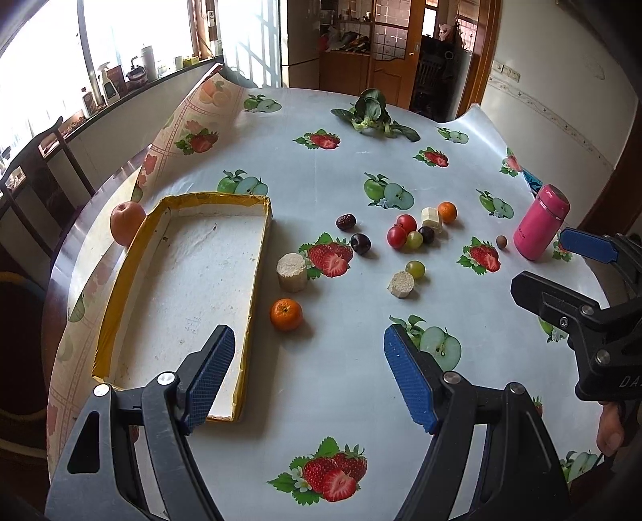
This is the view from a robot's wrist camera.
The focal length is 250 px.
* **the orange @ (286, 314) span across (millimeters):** 35
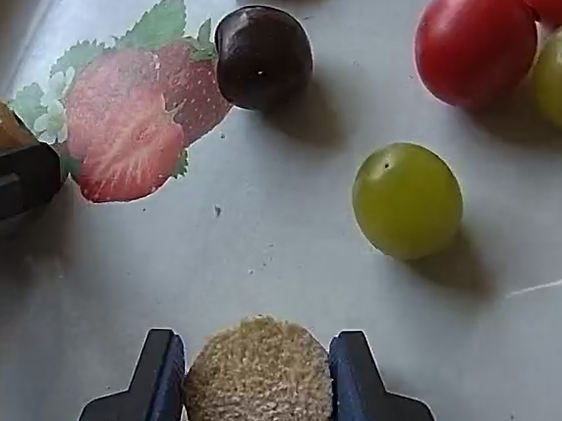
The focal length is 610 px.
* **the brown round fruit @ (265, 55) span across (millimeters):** 24
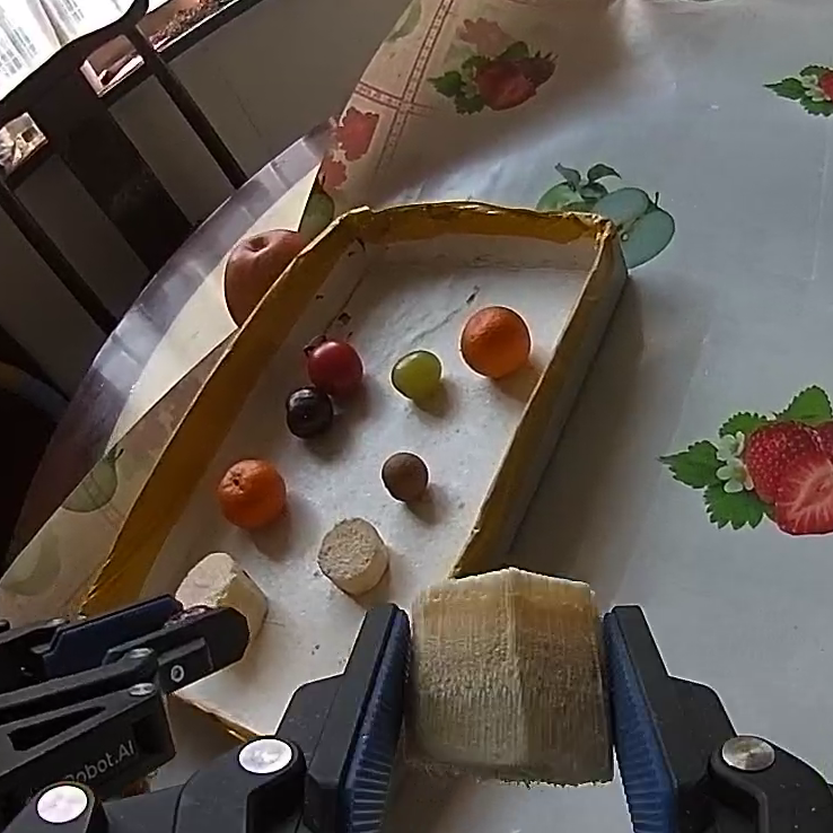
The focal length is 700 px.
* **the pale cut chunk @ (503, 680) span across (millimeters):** 31
